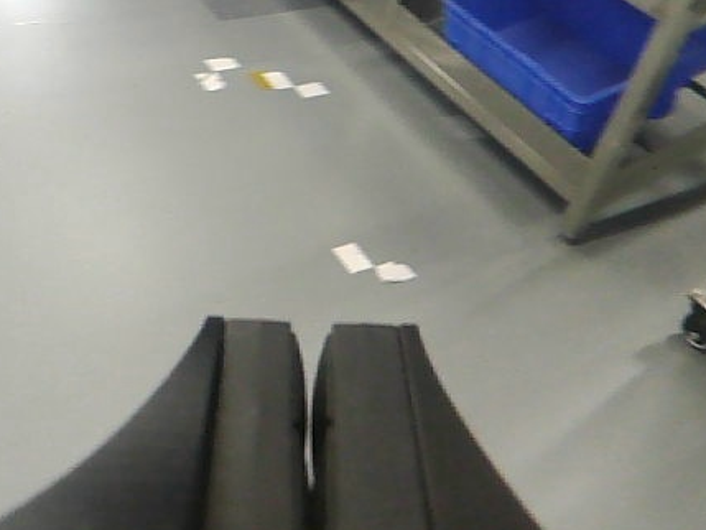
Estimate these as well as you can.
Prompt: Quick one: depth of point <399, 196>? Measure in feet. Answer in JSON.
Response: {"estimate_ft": 5.3}

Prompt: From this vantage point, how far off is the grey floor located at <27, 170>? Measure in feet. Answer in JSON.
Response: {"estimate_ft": 4.9}

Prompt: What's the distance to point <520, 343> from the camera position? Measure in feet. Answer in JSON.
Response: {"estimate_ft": 4.8}

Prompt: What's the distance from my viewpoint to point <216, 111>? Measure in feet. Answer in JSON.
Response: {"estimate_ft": 5.6}

